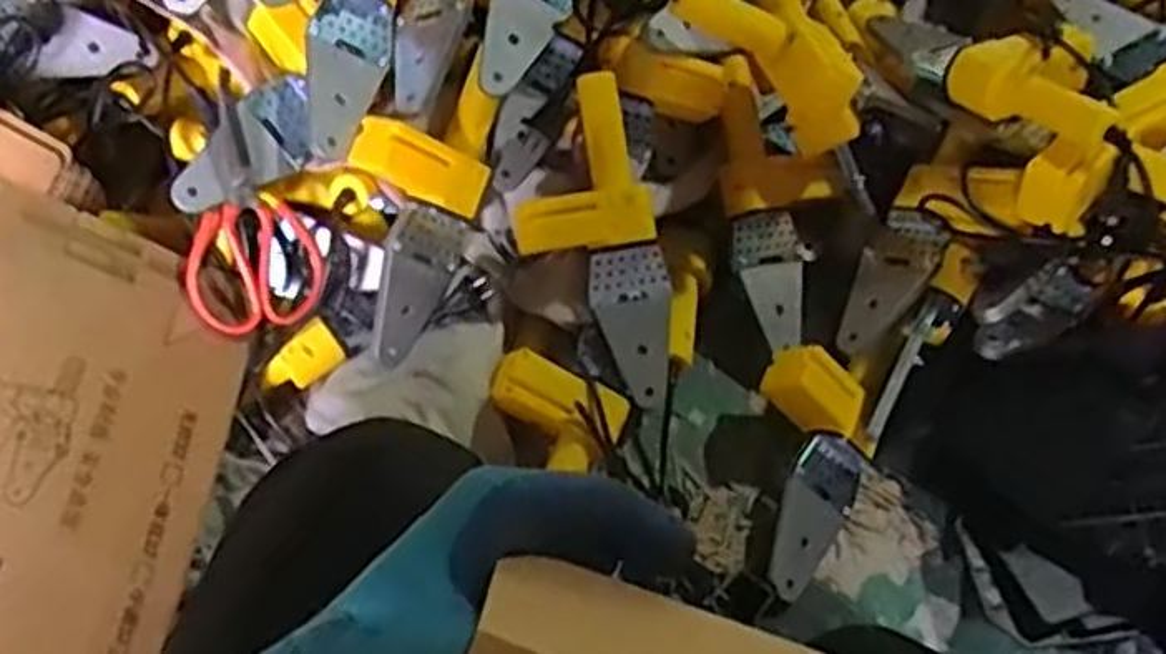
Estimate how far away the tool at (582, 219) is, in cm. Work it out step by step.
Edge pixels: (577, 94), (665, 394)
Physical span across the line of sight ≈ 26.1 cm
Span in the image = √((665 − 577)² + (394 − 94)²) = 313 px
Focal length ≈ 1040 px
Distance = focal length × physical span ÷ span in the image = 1040 × 26.1 ÷ 313 = 86.7 cm
